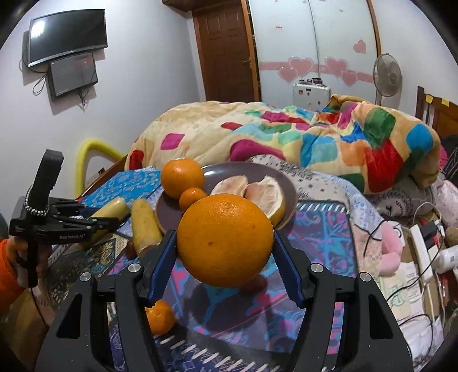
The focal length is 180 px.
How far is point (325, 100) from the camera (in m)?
1.248
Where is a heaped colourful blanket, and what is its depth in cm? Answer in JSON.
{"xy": [369, 145], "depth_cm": 40.9}
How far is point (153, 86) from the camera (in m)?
1.583
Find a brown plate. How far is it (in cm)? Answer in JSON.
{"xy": [169, 213], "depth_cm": 23.4}
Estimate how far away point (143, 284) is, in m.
0.066
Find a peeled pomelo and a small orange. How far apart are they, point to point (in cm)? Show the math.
Peeled pomelo: at (234, 185), depth ~ 24.2 cm
Small orange: at (180, 174), depth ~ 23.6 cm
Gap in the image plane ~ 7.5 cm
Depth gap = 24.2 - 23.6 = 0.6 cm
Distance = sqrt(gap in the image plane**2 + depth gap**2) = sqrt(7.5**2 + 0.6**2) = 7.5 cm
